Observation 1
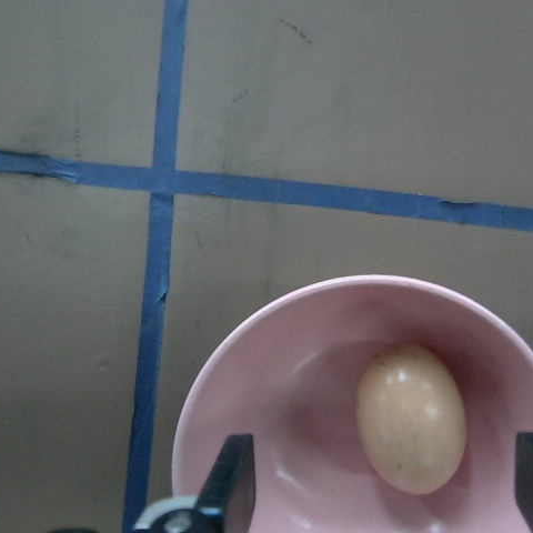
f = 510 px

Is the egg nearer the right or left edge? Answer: Right
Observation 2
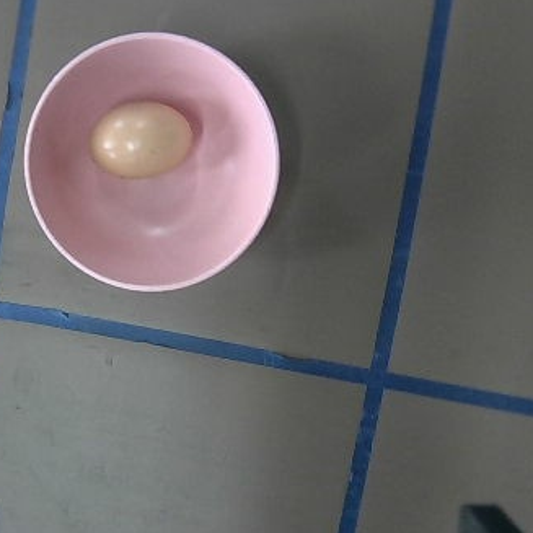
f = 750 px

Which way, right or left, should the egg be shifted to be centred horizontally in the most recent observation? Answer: Right
